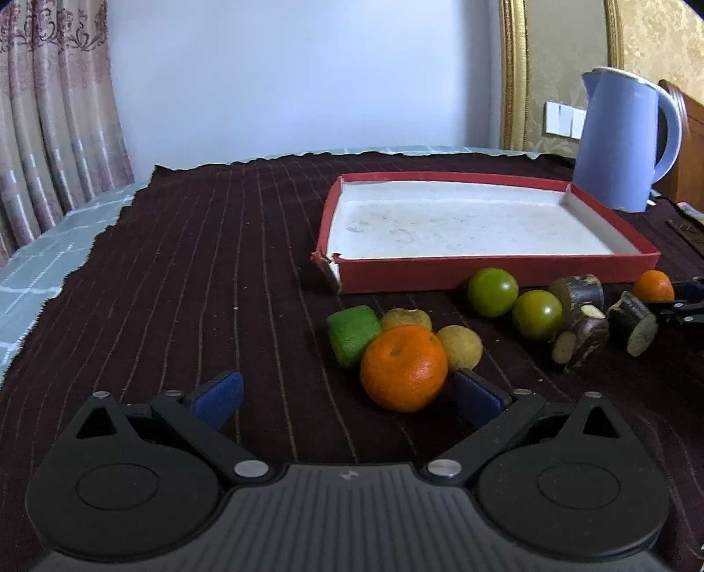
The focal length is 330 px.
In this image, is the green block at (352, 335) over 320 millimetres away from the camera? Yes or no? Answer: no
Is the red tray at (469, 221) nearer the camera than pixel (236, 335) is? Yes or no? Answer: no
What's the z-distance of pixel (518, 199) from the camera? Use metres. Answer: 0.372 metres
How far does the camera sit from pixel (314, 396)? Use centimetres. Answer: 16.7 centimetres
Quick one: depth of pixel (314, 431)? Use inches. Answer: 5.9 inches
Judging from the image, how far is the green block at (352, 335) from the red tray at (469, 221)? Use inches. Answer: 8.8 inches
